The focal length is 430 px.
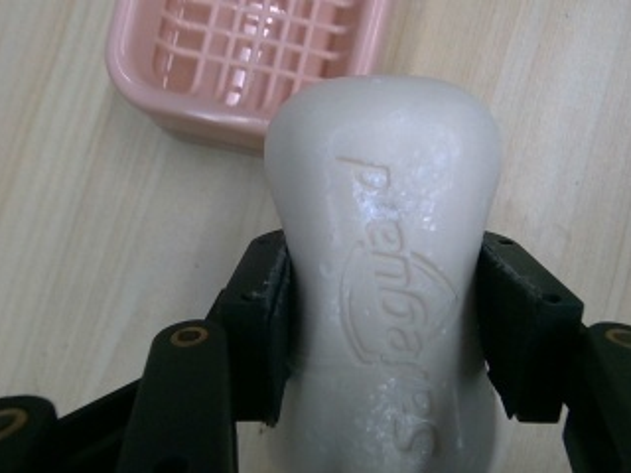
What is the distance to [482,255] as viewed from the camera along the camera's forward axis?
82 millimetres

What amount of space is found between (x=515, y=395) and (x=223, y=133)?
11.3cm

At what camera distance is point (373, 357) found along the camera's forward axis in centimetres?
7.0

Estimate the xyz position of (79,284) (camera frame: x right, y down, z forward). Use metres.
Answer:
(-0.090, 0.019, 0.168)

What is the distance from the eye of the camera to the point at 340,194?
0.234 ft

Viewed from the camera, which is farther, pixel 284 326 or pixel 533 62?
pixel 533 62

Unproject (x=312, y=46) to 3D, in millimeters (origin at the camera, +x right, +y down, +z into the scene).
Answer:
(-1, -70, 156)

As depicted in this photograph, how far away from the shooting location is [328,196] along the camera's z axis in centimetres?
7.2

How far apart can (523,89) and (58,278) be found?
0.637ft

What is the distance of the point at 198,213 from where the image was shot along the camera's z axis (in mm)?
166

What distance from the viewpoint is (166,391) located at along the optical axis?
56 mm

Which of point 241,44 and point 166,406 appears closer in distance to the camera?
point 166,406

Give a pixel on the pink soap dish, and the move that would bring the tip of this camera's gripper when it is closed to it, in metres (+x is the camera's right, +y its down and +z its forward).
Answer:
(223, 67), offset (-0.051, -0.069, 0.048)

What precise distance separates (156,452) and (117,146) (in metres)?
0.148

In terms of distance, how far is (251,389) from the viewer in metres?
0.072

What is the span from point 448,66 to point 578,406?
0.136m

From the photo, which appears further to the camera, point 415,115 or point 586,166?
point 586,166

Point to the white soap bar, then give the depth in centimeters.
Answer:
(389, 259), 7.1 centimeters

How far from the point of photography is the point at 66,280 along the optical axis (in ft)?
0.553
